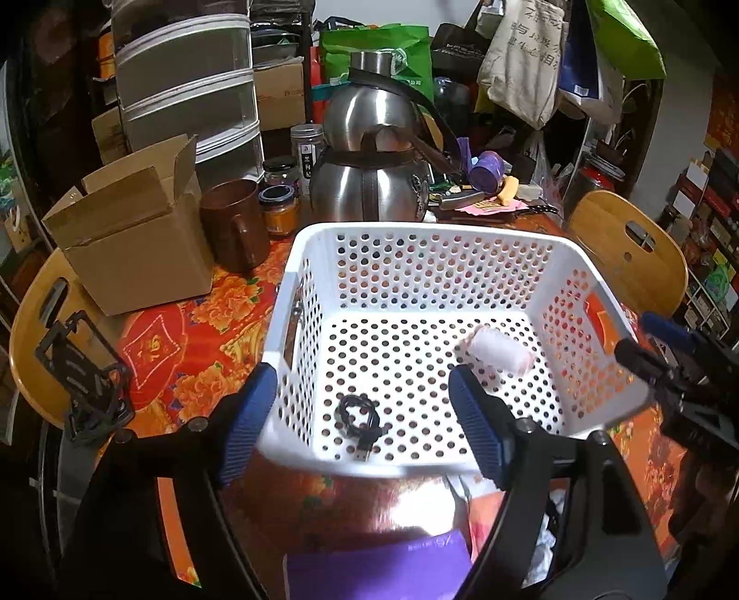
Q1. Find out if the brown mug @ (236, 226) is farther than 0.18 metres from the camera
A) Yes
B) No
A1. A

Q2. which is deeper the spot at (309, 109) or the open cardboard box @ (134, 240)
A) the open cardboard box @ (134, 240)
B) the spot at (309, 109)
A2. B

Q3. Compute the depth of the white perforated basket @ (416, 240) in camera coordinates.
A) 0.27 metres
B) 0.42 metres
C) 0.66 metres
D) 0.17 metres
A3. A

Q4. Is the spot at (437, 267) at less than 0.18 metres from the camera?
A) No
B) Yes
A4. A

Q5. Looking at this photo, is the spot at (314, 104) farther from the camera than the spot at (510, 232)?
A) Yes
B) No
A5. A

